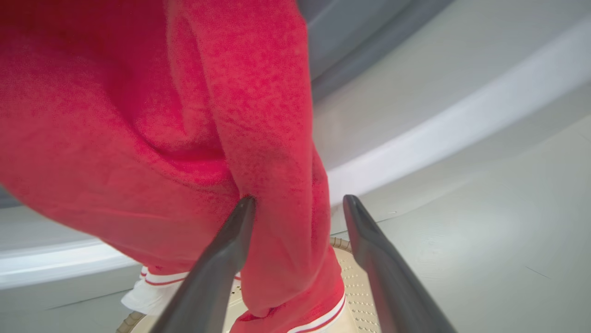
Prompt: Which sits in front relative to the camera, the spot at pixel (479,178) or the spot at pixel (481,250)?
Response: the spot at pixel (481,250)

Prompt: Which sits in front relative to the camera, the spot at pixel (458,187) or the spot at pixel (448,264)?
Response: the spot at pixel (448,264)

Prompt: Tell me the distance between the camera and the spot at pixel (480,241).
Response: around 405 mm

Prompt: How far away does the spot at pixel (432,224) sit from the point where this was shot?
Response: around 406 mm

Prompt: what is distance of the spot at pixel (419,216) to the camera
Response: around 408 mm

